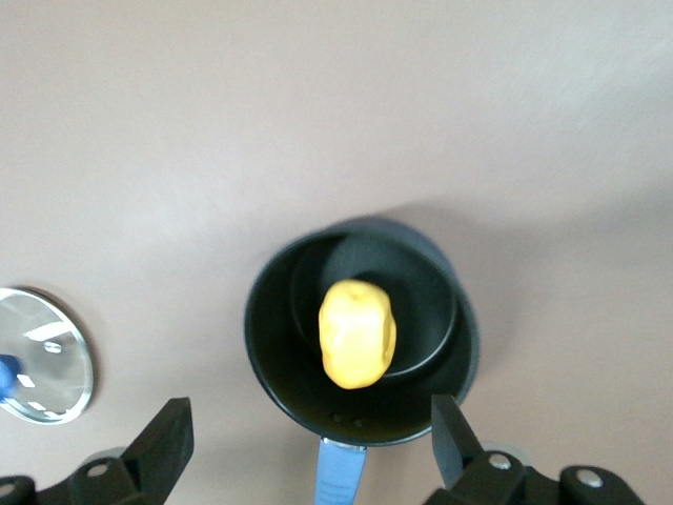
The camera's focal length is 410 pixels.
nearer the camera, point (127,229) or point (551,209) ... Point (551,209).
depth reading for point (262,374) ... 0.31 meters.
lens-to-point (443,206) distance ... 0.35 meters.
Distance (point (637,44), point (443,206)) ... 0.18 meters.
depth of point (637,44) ... 0.29 meters.
point (517,297) range from camera ... 0.35 meters.
point (626,254) depth value ... 0.32 meters.
